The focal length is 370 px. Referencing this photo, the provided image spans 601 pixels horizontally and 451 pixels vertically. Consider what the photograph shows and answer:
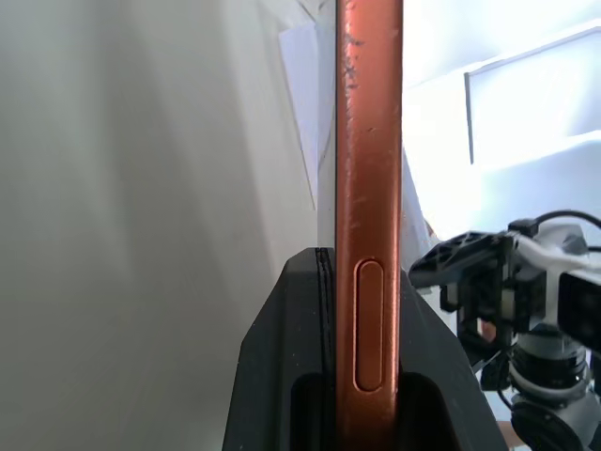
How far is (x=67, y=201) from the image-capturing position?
80mm

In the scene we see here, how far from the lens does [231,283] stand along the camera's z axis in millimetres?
123

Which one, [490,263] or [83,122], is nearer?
[83,122]

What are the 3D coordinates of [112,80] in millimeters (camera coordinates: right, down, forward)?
(-50, -39, 98)

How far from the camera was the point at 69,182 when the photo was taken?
0.081 metres

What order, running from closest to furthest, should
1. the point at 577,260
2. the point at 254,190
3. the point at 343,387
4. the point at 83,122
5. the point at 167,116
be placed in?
the point at 343,387 < the point at 83,122 < the point at 167,116 < the point at 254,190 < the point at 577,260

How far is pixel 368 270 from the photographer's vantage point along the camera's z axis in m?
0.057

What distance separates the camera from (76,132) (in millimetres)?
85

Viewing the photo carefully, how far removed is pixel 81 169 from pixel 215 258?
48mm

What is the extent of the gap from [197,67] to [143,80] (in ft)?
0.111

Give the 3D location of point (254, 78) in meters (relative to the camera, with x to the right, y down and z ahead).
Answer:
(-0.022, -0.073, 0.181)

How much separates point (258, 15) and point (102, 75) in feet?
0.445

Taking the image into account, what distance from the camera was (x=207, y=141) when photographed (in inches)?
5.18

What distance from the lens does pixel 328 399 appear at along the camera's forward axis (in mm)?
60

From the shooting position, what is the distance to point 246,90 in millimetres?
169

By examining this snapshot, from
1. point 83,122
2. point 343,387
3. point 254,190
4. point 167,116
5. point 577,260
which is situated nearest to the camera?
point 343,387

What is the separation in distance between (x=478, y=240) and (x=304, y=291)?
0.194 metres

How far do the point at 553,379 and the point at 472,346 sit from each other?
170 mm

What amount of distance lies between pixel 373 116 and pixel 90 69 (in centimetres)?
7.7

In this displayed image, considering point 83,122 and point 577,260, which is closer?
point 83,122

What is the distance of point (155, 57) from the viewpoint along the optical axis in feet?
0.379

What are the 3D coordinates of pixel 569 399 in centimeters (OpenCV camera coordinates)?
(24.8, 15.9, 33.8)

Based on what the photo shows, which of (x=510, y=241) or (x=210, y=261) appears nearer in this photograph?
(x=210, y=261)
